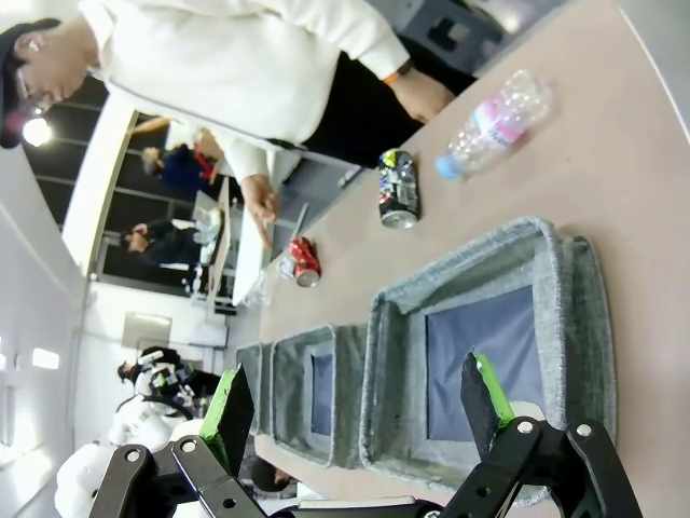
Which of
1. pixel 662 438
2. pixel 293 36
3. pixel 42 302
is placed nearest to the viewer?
pixel 662 438

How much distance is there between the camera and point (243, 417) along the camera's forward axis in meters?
0.133

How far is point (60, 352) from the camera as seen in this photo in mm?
3846

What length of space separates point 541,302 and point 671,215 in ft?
0.446

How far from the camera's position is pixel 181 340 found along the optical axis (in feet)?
16.783

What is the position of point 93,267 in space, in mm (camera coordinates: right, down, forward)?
(-3276, -52, 4469)

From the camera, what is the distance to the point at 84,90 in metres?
4.029

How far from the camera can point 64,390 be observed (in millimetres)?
3932

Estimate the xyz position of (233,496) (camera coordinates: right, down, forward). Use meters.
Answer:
(-0.024, 0.051, 0.076)

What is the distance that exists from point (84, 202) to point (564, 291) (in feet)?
17.542

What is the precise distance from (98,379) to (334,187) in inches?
160.76

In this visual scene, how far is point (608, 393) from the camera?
0.846 ft

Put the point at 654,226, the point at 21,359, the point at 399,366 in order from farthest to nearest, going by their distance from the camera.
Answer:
the point at 21,359
the point at 399,366
the point at 654,226

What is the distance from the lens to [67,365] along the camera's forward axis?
4092mm

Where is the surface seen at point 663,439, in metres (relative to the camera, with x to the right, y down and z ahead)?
(0.244, 0.128, 0.206)

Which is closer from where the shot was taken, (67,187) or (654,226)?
(654,226)

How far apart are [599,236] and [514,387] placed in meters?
0.166

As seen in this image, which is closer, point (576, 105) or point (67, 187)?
point (576, 105)

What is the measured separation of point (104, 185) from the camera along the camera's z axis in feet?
14.221

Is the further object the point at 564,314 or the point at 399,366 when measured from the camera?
the point at 399,366

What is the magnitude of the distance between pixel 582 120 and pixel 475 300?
0.226 meters

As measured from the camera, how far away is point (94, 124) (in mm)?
4166

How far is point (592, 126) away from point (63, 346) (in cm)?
526.6
